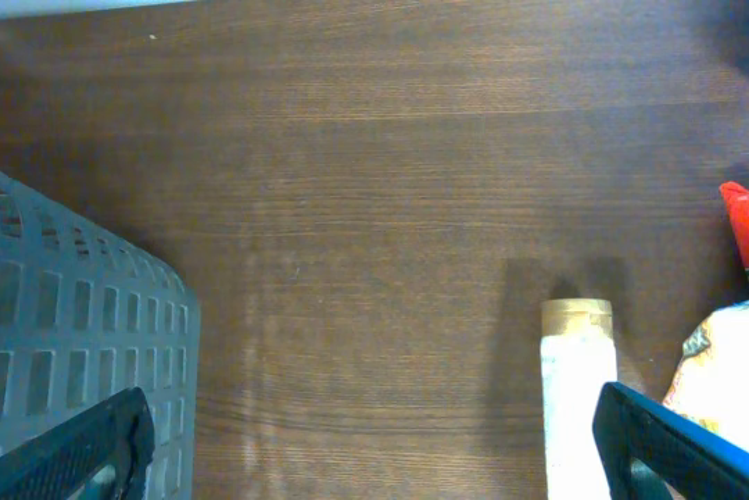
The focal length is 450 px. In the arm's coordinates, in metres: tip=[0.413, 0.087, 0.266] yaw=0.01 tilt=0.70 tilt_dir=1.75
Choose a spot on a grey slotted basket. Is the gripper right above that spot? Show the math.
Grey slotted basket: pixel (64, 311)
Spot straight below the gripper: (423, 372)
Gap right in the image ≈ -0.167 m
Gap up in the image ≈ 0.031 m
Image right, in the arm's axes = (cos(yaw), sin(yaw)) = (cos(0.01), sin(0.01)) = (1.000, 0.010)
Image up, in the arm's axes = (-sin(yaw), cos(yaw)) = (-0.010, 1.000)
Move = gap right · image right + gap up · image up = -0.167 · (1.000, 0.010) + 0.031 · (-0.010, 1.000) = (-0.167, 0.029) m
Target = tip + move = (0.413, 0.087) + (-0.167, 0.029) = (0.246, 0.116) m
Length of the move = √((-0.167)² + 0.029²) = 0.169 m
Lined up (within 0.02 m)? 0.169 ≥ 0.02, so no
